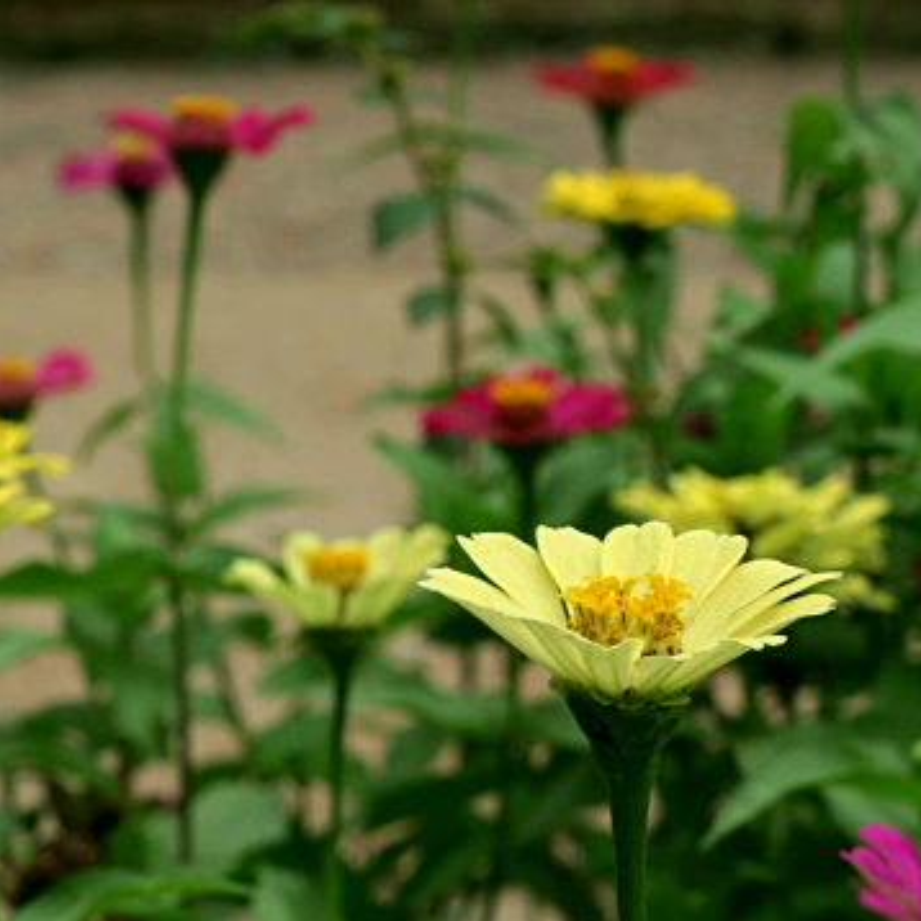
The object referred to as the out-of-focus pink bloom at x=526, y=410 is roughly 4.9 cm long.
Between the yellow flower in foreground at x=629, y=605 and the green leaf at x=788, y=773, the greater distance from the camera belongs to the green leaf.
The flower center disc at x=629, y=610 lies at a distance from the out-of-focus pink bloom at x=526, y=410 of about 28.4 cm.
